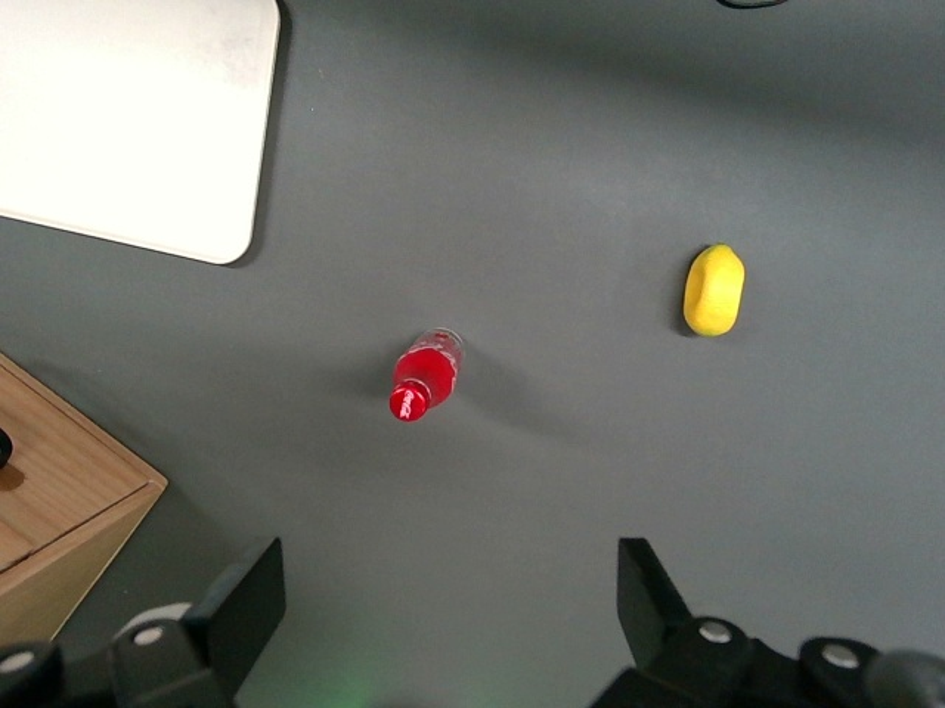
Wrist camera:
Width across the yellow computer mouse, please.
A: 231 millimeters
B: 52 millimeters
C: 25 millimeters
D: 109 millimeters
B: 52 millimeters
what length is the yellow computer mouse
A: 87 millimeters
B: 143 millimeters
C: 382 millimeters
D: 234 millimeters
A: 87 millimeters
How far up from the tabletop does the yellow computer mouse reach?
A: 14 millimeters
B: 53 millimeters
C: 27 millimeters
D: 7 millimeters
B: 53 millimeters
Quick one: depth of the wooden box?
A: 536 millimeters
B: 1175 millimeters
A: 536 millimeters
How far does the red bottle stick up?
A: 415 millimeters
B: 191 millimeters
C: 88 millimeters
B: 191 millimeters
